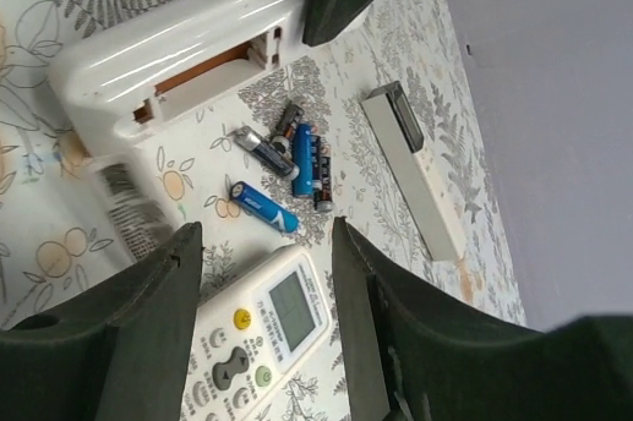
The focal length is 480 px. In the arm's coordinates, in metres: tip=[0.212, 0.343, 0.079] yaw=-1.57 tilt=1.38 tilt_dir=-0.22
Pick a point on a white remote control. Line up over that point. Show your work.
White remote control: at (258, 329)
Where the gripper would land: (143, 261)
Offset right in the image ≈ 0.044 m
Offset up in the image ≈ -0.024 m
Image right, in the arm's axes = (cos(yaw), sin(yaw)) = (cos(-1.57), sin(-1.57)) = (0.001, -1.000)
Image up, in the arm's axes = (-sin(yaw), cos(yaw)) = (1.000, 0.001)
Move = offset right × image right + offset up × image up = 0.044 × (0.001, -1.000) + (-0.024) × (1.000, 0.001) = (-0.024, -0.044) m
Target = tip + move = (0.212, 0.343) + (-0.024, -0.044) = (0.188, 0.299) m
Length of the move = √((-0.024)² + (-0.044)²) = 0.050 m
Lined up already (within 0.02 m)? 0.050 ≥ 0.02, so no
